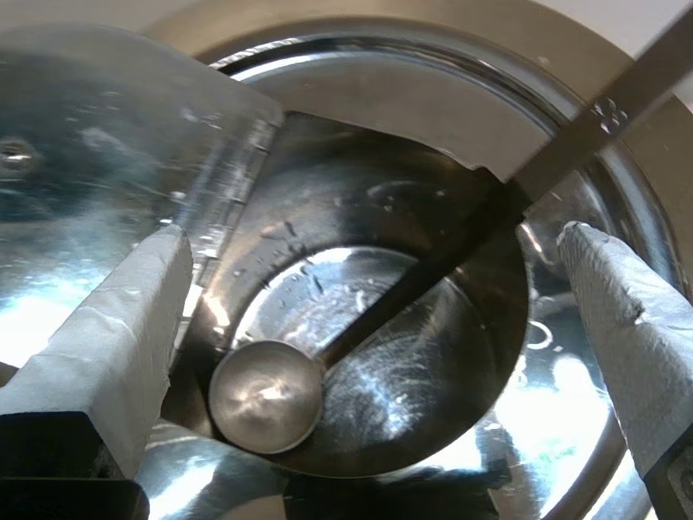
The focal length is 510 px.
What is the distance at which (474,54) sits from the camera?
0.21m

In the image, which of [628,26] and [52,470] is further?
[628,26]

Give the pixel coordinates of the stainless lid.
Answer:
(29,193)

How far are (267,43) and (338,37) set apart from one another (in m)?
0.03

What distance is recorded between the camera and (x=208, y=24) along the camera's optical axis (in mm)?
223

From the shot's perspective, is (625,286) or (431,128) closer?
(625,286)

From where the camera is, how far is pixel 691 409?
0.203 ft

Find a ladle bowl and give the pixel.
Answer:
[265, 399]

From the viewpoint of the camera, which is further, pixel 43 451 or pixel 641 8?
pixel 641 8

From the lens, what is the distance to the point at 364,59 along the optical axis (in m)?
0.21

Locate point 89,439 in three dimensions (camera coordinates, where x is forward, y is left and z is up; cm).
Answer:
(5.6, 2.9, -2.0)

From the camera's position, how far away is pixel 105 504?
48mm

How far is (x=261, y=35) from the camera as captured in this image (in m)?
0.22

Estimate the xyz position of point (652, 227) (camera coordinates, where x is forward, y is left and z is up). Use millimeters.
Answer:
(179, -107, 11)

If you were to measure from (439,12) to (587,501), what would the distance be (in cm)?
19.2

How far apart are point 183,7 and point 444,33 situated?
12.1 cm

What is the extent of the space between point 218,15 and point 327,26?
0.05 m

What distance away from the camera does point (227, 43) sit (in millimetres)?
218

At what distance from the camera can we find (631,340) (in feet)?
0.25
